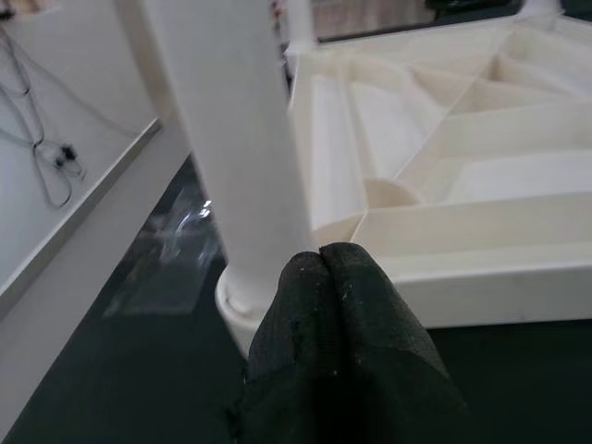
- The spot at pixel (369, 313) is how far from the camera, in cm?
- ~6.5 centimetres
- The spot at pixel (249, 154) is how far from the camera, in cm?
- ~12.3 centimetres
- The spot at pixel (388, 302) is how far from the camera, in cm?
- ~6.8 centimetres
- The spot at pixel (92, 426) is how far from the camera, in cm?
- ~18.2 centimetres
